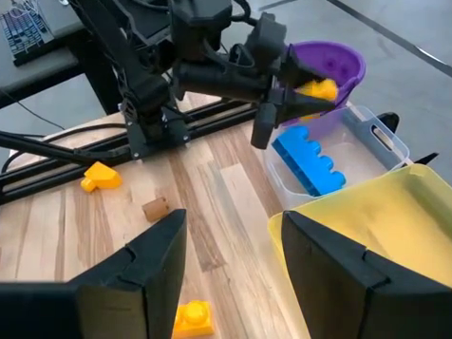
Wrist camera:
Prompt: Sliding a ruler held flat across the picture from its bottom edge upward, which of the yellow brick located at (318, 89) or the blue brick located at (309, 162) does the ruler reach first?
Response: The blue brick

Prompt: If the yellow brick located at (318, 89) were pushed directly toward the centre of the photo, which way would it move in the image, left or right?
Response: Left

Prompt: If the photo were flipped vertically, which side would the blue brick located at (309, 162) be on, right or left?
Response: Right

